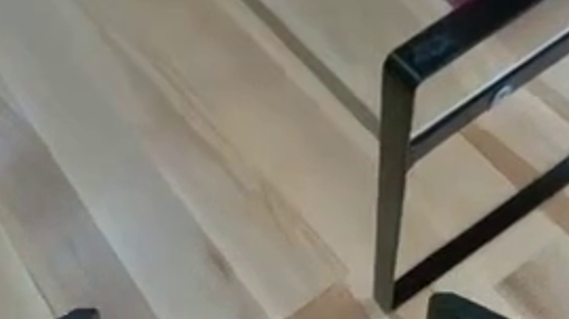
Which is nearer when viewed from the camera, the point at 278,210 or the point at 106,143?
the point at 278,210

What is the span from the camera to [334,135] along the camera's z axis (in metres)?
0.369

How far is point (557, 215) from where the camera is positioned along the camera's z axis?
335mm

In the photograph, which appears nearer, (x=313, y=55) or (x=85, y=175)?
(x=313, y=55)

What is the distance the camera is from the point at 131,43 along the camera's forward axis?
41.3 cm

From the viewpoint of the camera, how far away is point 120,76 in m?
0.401

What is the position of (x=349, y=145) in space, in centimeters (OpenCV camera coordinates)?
(3.3, -0.7, 36.4)

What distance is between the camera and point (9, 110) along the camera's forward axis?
0.396 metres

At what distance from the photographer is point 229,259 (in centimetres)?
33.8

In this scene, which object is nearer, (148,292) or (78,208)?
(148,292)

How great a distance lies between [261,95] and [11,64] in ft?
0.532

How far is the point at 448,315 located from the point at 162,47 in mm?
338

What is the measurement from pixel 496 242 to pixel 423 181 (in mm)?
46

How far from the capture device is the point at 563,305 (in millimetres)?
314

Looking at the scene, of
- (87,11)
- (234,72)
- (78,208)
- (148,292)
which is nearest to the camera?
(148,292)

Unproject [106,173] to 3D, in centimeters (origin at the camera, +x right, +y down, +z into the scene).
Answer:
(-9.9, 0.8, 36.9)

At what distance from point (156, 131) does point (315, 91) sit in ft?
0.300

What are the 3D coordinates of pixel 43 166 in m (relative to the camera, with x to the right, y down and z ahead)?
(-0.138, 0.004, 0.375)

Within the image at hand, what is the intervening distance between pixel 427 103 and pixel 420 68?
11 mm

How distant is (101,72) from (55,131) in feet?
0.153

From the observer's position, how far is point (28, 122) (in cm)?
39.1

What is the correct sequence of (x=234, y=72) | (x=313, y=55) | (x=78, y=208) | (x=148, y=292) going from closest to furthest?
(x=313, y=55) → (x=148, y=292) → (x=78, y=208) → (x=234, y=72)

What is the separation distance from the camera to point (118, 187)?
1.193ft
